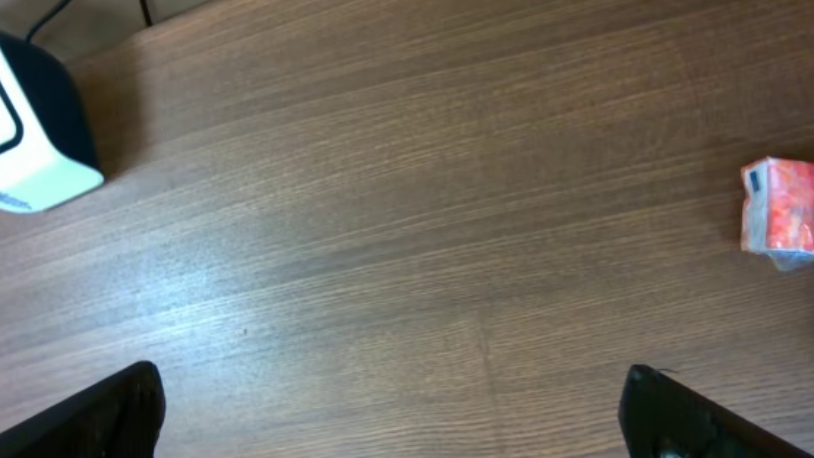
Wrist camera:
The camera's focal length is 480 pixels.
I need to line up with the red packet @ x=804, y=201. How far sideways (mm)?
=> The lateral move that lines the hand up with the red packet @ x=804, y=201 is 223 millimetres to the right.
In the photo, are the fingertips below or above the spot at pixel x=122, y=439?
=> In the photo, the fingertips are above the spot at pixel x=122, y=439.
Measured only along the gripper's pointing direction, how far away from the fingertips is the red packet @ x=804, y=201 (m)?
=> The axial distance from the jaws to the red packet @ x=804, y=201 is 0.16 metres.
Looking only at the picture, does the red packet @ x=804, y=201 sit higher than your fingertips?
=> Yes.
